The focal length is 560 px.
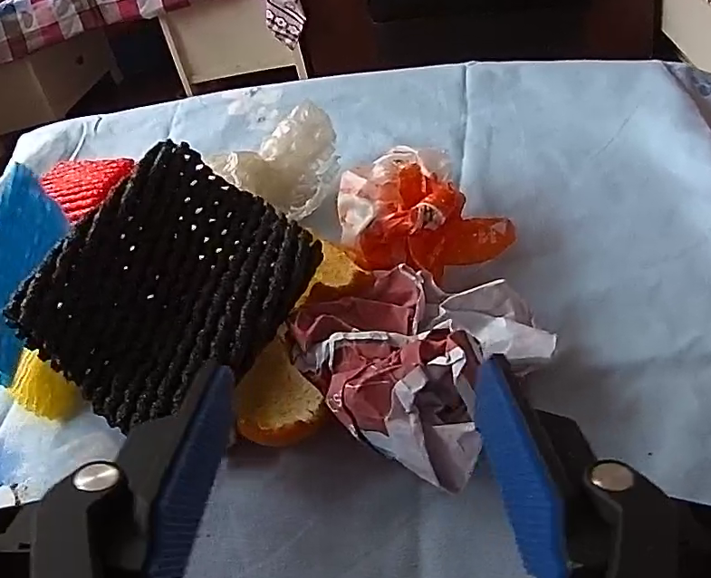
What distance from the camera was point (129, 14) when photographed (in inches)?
52.59

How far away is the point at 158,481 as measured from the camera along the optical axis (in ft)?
0.259

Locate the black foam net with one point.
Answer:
(170, 299)

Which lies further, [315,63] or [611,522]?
[315,63]

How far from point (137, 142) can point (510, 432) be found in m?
0.369

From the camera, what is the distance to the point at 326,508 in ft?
0.574

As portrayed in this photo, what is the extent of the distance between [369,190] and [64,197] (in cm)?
21.1

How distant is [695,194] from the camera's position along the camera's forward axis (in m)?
0.229

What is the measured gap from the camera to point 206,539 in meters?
0.174

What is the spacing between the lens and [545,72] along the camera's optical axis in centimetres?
31.8

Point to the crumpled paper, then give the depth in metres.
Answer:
[416,381], 0.148 metres

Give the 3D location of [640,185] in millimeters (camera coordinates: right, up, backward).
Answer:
(142, 48, -248)

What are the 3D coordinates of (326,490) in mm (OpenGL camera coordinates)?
(-10, -68, -180)

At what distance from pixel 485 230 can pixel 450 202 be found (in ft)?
0.068

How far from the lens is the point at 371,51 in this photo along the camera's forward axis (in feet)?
4.343

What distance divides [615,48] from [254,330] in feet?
4.546

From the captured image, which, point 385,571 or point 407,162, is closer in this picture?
point 385,571

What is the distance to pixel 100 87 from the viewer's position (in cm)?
191.7

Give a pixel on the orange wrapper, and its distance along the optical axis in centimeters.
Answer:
(423, 218), 20.8 centimeters

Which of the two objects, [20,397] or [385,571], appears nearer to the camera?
[385,571]
